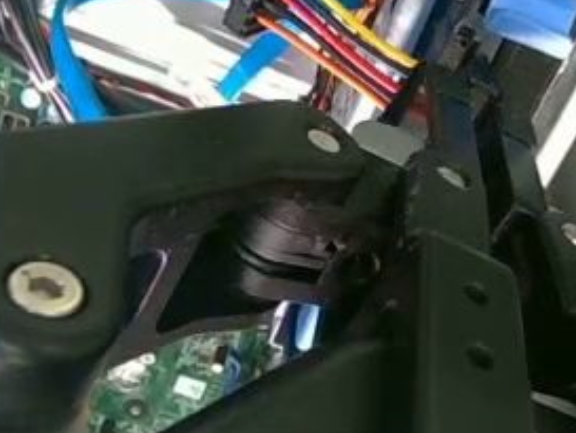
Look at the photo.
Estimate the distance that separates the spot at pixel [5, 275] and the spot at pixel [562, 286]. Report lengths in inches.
3 inches.

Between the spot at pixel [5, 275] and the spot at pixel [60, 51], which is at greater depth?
The spot at pixel [60, 51].

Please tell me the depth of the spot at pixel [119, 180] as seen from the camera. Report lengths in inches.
4 inches.

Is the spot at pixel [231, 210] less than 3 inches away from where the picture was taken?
No.

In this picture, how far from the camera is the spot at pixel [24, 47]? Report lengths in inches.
10 inches.

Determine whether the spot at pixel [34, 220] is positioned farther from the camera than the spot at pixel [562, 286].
No.

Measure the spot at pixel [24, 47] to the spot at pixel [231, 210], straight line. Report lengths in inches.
7 inches.

